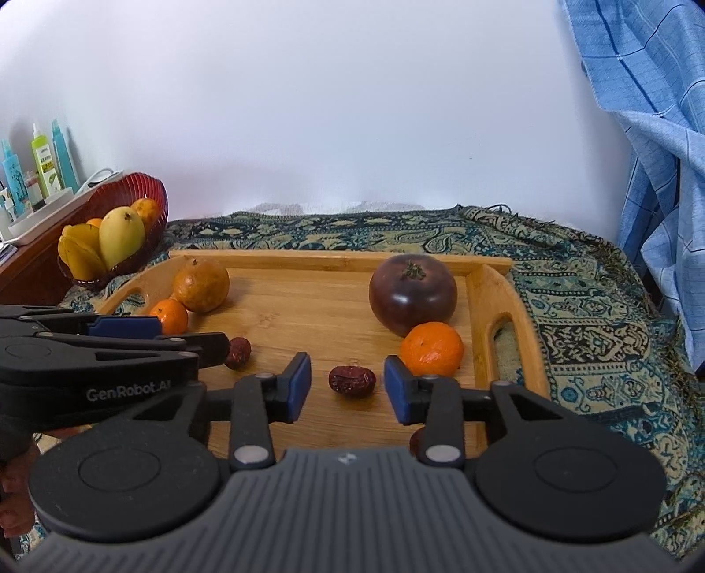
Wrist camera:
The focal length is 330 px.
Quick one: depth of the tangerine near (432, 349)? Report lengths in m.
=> The camera is 0.187 m from the tangerine near (432, 349).
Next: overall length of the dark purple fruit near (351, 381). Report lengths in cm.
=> Around 2.8 cm, longest side.
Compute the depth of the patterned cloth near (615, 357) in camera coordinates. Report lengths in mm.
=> It's roughly 195 mm from the lens.
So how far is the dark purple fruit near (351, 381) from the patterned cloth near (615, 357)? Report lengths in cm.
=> I get 21.5 cm.
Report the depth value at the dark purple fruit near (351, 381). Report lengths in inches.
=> About 7.5 in.
